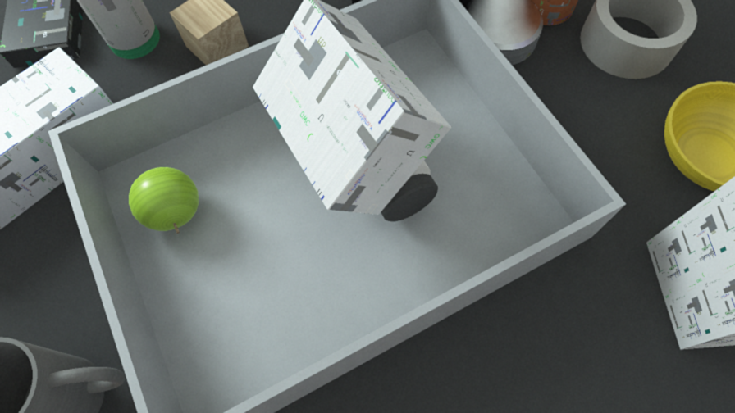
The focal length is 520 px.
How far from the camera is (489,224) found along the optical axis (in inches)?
19.30

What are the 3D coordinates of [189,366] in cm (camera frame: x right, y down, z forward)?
(-15.3, 13.8, 44.4)

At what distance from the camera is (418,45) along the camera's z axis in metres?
0.582

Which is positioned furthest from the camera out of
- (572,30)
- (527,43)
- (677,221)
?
(572,30)

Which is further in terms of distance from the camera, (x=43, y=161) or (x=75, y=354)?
(x=43, y=161)

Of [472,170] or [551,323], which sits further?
[472,170]

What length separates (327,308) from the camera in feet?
1.513

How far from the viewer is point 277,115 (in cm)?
44.2

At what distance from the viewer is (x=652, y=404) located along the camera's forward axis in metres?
0.424

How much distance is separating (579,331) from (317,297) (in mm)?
232

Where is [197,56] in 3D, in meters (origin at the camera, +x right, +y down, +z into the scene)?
(-0.193, -0.170, 0.585)

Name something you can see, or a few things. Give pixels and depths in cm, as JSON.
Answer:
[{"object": "box", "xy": [347, 110], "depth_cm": 38.5}, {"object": "cube", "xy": [210, 29], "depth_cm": 53.6}, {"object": "can", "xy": [509, 25], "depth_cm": 54.9}]

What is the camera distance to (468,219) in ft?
1.618

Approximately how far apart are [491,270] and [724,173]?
287 millimetres

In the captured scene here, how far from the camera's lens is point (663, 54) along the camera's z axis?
1.724ft

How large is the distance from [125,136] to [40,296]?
6.58 inches

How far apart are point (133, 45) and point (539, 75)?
448 mm

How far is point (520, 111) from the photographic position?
1.596 feet
